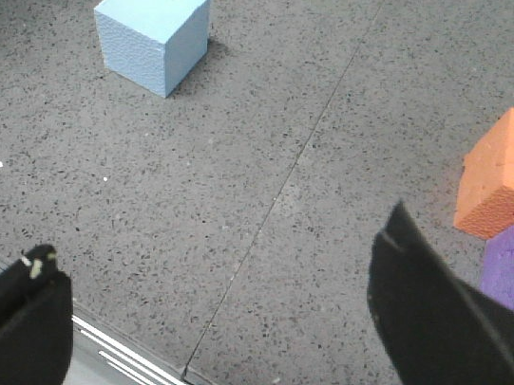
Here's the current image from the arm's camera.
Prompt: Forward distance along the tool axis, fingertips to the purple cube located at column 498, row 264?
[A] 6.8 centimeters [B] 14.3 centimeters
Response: B

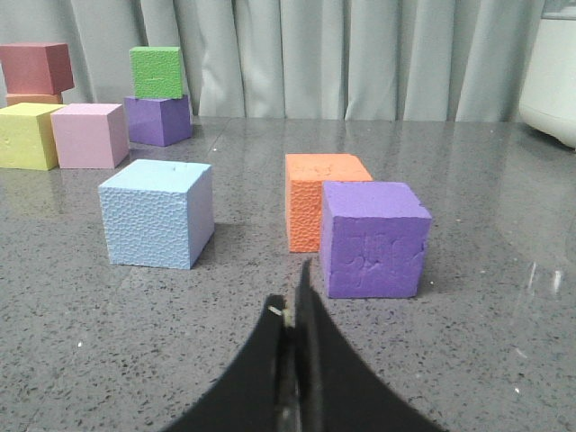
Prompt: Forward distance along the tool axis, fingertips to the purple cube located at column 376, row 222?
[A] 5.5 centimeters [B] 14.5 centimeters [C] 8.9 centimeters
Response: B

